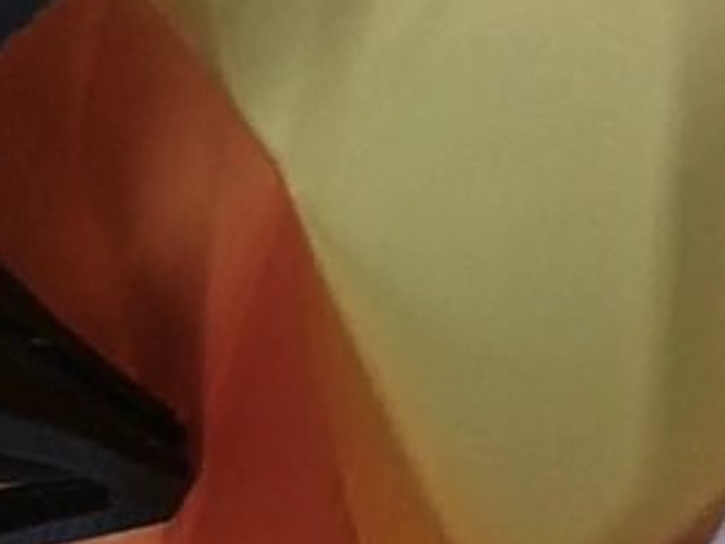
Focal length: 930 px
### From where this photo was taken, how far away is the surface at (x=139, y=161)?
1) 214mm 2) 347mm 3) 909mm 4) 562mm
1) 214mm

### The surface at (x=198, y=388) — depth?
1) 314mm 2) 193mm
2) 193mm

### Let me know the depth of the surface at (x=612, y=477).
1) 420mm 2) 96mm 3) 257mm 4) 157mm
4) 157mm

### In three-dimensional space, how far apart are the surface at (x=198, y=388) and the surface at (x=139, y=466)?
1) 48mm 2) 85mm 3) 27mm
3) 27mm

